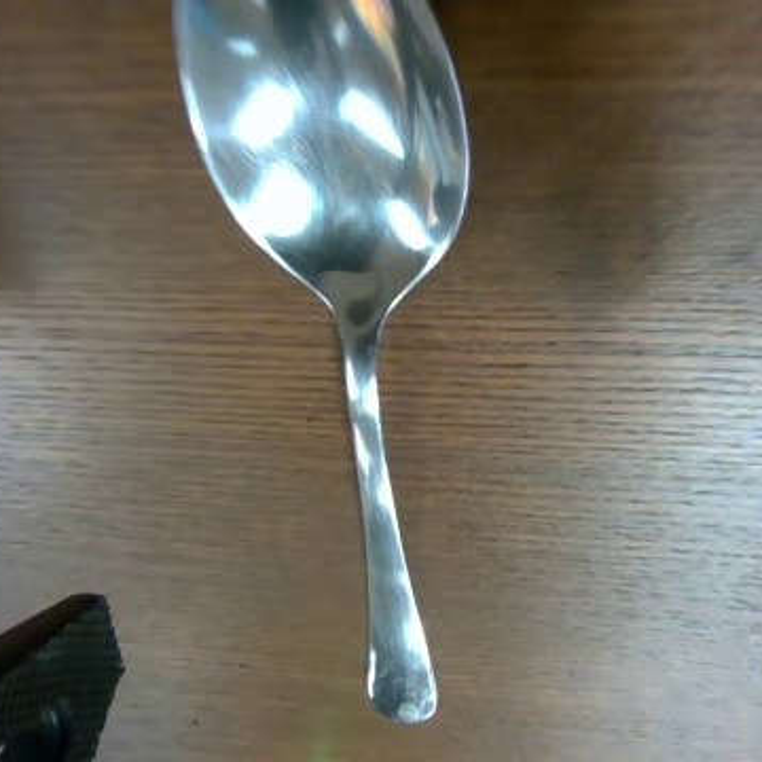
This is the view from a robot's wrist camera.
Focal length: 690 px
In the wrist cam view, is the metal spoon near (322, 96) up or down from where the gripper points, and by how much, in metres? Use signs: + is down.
-0.067
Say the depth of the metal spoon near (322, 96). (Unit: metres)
0.095
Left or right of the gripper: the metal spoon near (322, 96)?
left
